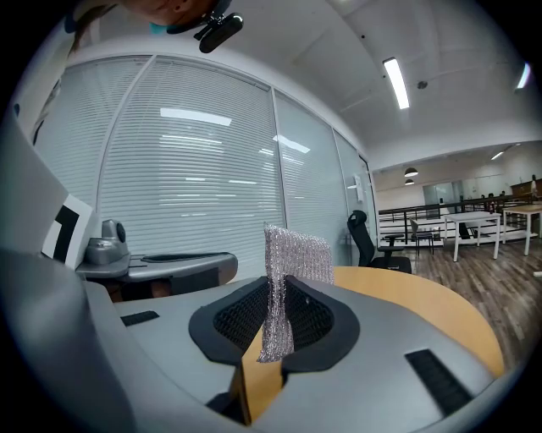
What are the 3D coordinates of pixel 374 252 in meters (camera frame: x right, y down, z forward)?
(1.199, 0.451, 1.288)

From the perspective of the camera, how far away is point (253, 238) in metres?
0.723

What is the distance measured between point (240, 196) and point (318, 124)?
135.2 centimetres

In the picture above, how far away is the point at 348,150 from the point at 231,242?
2.204 m

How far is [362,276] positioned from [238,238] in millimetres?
687

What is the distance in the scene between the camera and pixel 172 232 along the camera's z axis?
47.9 cm

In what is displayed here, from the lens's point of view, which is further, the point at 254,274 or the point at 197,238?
the point at 254,274

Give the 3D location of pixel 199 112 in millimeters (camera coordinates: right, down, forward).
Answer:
(-449, -610, 564)

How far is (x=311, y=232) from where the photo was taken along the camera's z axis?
1.036m

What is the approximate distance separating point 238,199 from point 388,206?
3930mm

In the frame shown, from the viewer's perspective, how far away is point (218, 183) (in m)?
0.625

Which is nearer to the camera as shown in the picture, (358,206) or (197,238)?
(197,238)

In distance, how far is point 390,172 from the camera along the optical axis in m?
2.551

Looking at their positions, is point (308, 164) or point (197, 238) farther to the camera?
point (308, 164)

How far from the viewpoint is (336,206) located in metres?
1.332

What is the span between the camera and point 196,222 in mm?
550

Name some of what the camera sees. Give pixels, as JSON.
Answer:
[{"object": "silver mesh scrubber", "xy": [291, 253]}]

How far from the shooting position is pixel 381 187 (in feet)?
9.208
